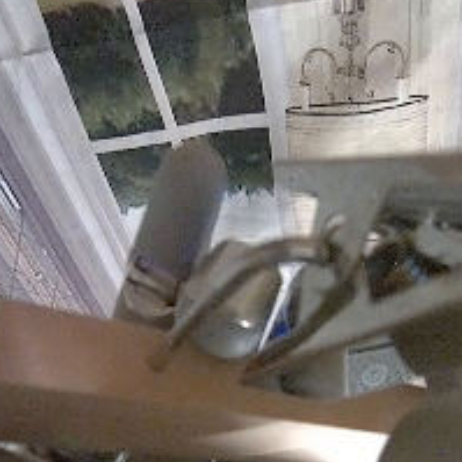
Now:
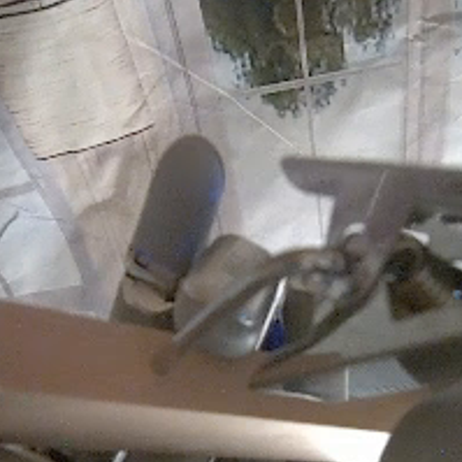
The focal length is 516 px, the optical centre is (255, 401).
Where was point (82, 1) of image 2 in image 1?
[398, 112]
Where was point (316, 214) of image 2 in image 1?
out of view
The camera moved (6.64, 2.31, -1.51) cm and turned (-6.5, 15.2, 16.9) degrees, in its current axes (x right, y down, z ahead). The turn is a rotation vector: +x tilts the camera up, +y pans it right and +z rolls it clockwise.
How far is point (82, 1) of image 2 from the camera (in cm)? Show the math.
In image 1: (398, 112)
Lens distortion: small, but non-square pixels can throw off triangulation
Depth by eye ≈ 38.2 cm
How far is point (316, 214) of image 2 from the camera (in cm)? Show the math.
In image 1: out of view, so can't triangulate
Depth by eye ≈ 50.9 cm
